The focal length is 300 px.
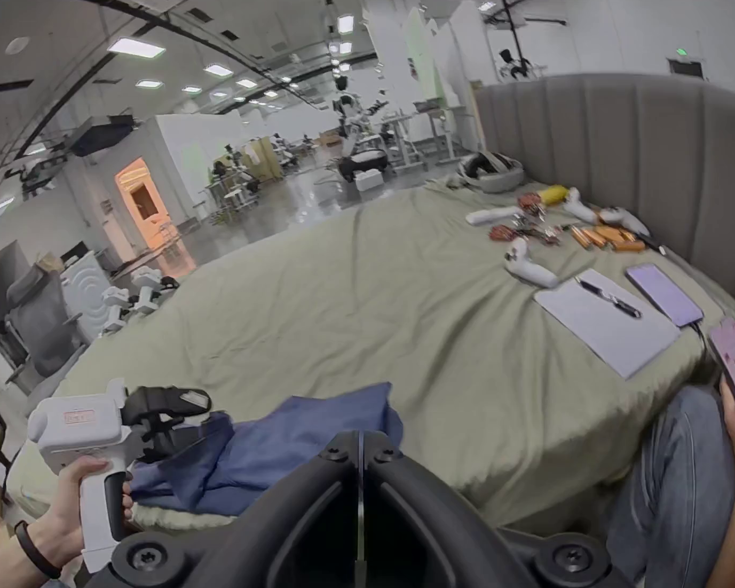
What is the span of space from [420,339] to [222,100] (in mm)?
8171

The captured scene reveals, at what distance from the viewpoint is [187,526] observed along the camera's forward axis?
273mm

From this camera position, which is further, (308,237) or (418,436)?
(308,237)

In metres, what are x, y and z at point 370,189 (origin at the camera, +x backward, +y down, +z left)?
(-3.559, -1.264, -0.035)

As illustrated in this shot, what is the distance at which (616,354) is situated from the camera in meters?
0.311

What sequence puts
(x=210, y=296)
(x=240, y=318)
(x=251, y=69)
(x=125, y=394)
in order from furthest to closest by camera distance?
(x=251, y=69)
(x=210, y=296)
(x=240, y=318)
(x=125, y=394)

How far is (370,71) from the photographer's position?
597.0 centimetres

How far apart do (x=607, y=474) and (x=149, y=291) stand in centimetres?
147.3

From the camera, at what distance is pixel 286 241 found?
110.1 centimetres

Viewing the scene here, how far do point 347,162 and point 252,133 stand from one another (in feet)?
13.040

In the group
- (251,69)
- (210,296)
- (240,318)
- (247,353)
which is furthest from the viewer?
(251,69)

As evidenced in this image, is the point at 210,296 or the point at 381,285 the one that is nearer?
the point at 381,285

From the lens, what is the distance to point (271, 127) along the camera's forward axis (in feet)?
21.015

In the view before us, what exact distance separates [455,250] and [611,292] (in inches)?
13.73

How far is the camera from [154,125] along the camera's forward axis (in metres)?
5.171

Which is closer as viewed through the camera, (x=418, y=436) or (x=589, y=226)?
(x=418, y=436)

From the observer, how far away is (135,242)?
6143 mm

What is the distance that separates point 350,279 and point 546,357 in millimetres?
449

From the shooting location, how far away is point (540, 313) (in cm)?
42.3

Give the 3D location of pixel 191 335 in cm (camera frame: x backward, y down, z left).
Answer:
(-70.7, 10.5, 46.1)

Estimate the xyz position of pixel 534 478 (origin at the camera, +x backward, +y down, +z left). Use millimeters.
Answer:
(-263, 201, -188)

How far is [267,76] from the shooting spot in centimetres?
587.3

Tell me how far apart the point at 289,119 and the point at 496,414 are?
7706mm
